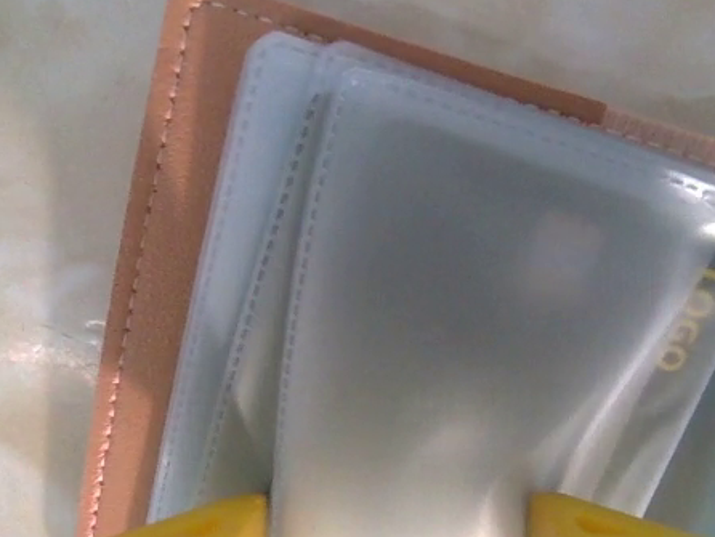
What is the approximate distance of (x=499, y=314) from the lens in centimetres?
8.1

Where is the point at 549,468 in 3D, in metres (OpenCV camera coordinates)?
(0.026, 0.028, 0.084)

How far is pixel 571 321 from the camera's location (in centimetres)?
8.0

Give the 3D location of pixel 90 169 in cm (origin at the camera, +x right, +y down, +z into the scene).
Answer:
(-3.8, -1.4, 9.3)

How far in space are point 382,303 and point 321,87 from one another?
2.8 centimetres

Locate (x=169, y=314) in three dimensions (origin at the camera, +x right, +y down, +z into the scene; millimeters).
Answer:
(-27, 7, 91)

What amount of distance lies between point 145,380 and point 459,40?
0.066 metres

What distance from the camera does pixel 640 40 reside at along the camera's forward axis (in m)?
0.085

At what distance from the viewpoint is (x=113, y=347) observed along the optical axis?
94 mm

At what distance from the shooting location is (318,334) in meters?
0.083

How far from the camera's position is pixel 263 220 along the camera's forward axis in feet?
0.274

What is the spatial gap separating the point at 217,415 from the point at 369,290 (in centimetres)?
2.9

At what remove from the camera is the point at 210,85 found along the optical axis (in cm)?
8.7

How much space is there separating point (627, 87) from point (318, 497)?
72 mm

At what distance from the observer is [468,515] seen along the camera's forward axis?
0.087m

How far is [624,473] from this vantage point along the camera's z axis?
8.7 cm

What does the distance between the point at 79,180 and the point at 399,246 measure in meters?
0.049
